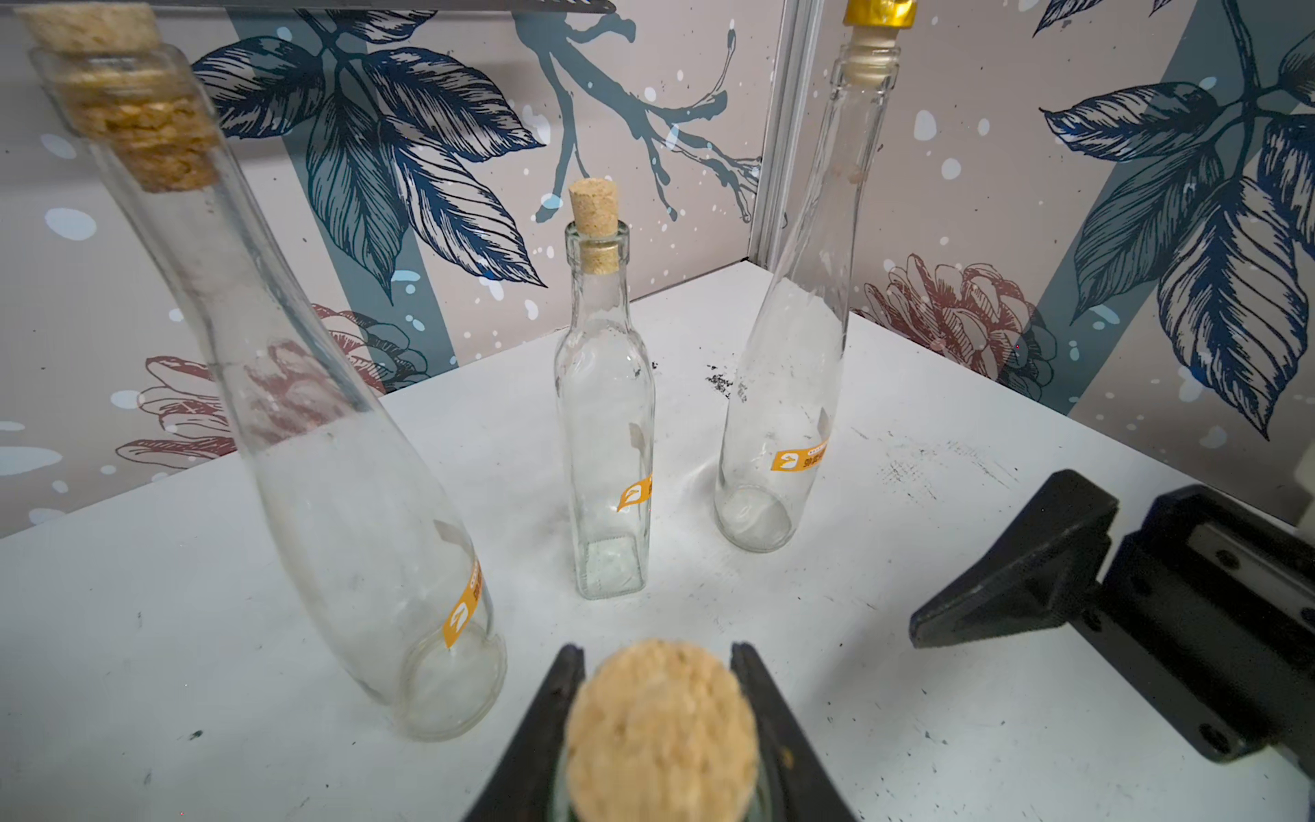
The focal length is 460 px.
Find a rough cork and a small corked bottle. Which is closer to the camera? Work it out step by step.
Rough cork: pixel (673, 780), depth ≈ 6.2 cm
Small corked bottle: pixel (605, 372), depth ≈ 23.7 cm
Comparison: 6.2 < 23.7
Answer: rough cork
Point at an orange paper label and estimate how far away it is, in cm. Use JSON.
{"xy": [637, 494], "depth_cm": 28.5}
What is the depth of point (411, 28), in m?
0.423
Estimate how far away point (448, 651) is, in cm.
23.0
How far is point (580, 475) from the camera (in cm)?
26.7
